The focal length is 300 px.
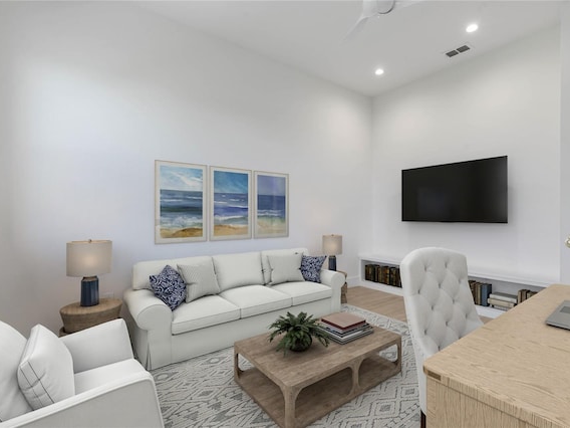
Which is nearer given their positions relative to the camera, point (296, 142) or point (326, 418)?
point (326, 418)

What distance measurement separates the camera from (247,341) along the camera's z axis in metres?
2.33

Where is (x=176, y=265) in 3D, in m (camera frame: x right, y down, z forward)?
(-1.12, 0.54, 3.19)

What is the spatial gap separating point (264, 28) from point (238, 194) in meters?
2.02

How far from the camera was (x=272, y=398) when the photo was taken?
2055 mm

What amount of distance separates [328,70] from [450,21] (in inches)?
68.7

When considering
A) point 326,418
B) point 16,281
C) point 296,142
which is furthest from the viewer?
point 296,142

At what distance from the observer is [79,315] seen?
2.47 m

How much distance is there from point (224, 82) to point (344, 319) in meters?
3.21

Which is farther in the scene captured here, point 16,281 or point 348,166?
point 348,166

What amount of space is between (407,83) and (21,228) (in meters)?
5.38

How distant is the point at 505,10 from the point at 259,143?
317 centimetres

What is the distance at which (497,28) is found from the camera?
3435 millimetres

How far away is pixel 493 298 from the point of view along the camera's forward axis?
3.62 m

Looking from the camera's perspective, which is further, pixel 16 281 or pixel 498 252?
pixel 498 252

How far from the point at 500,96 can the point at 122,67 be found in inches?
181

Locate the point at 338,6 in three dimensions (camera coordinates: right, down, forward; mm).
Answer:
(574, -2194, 3162)

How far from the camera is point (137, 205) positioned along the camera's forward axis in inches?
131

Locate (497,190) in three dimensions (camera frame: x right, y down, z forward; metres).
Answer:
(2.73, -0.30, 3.74)

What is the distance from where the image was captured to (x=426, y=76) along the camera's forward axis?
15.3 feet

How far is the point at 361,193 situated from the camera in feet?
17.6

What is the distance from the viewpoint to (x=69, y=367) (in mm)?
1478

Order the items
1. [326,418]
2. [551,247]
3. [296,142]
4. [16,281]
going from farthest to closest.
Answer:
[296,142]
[551,247]
[16,281]
[326,418]
